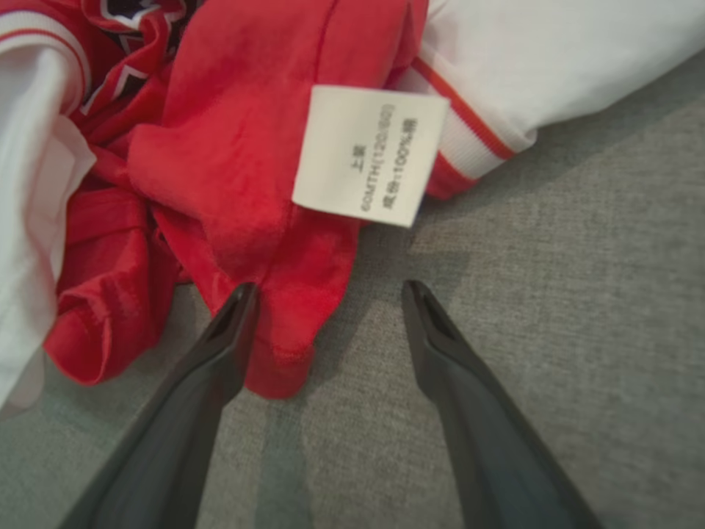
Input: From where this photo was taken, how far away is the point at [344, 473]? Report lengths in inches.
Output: 3.5
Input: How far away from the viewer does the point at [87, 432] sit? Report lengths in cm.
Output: 12.4
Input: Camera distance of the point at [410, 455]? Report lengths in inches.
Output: 3.4
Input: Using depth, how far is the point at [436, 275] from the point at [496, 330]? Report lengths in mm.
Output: 22
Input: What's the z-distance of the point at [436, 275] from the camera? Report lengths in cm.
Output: 10.5
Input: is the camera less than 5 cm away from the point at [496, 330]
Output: no
